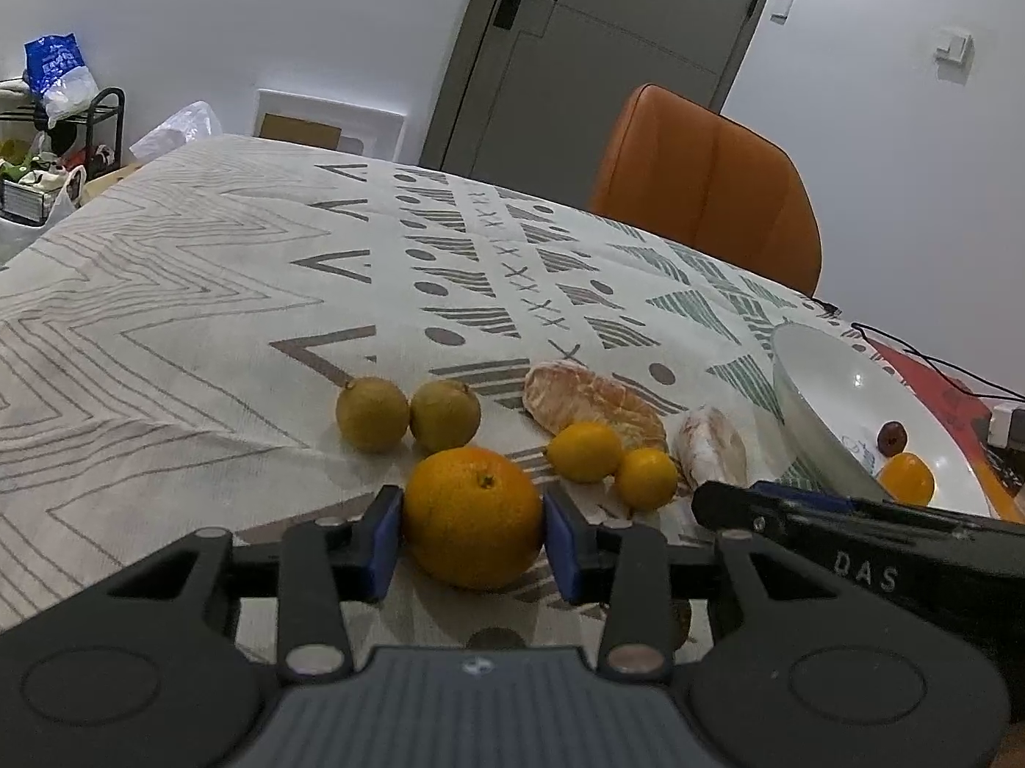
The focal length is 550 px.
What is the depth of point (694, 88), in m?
1.522
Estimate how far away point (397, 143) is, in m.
1.543
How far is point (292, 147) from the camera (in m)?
0.429
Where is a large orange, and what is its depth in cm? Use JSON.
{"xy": [471, 507], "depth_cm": 13.5}
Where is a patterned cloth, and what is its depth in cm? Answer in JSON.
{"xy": [136, 388], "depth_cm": 16.9}
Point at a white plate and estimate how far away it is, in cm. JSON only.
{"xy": [834, 398], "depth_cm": 33.9}
